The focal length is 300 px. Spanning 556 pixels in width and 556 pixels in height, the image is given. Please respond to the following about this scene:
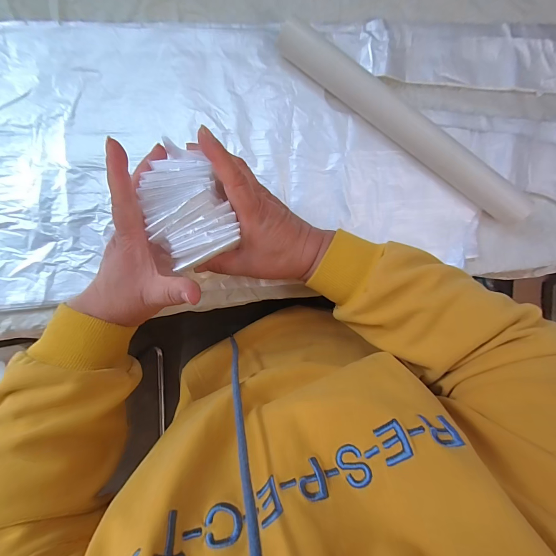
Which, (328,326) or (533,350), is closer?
(533,350)

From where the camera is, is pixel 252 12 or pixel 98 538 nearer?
pixel 98 538

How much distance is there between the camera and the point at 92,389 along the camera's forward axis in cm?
25.5

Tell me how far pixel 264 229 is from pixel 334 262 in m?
0.074

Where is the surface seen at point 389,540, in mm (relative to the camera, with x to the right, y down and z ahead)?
(61, 143, 163)

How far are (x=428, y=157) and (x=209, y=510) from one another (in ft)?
1.343

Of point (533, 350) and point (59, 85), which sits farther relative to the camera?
point (59, 85)

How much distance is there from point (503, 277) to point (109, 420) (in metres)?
0.523

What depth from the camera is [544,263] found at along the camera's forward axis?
0.399 m

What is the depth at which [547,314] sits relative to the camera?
676 mm

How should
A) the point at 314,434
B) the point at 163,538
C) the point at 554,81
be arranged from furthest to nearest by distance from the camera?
the point at 554,81, the point at 314,434, the point at 163,538

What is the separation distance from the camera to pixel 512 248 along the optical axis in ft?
1.288

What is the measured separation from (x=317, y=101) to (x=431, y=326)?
28.8 centimetres

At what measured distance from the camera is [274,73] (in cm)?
35.8

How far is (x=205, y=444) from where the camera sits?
214 millimetres

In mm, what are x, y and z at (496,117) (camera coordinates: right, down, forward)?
(289, -212, 396)

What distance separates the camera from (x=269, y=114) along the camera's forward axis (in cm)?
35.7

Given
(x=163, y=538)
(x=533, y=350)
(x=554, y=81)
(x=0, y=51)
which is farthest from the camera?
(x=554, y=81)

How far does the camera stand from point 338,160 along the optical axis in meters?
0.363

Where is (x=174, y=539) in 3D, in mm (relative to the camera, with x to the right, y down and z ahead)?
(-58, 147, 168)

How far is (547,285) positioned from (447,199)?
492 mm

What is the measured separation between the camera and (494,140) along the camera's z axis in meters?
0.382

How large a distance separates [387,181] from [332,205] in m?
0.076
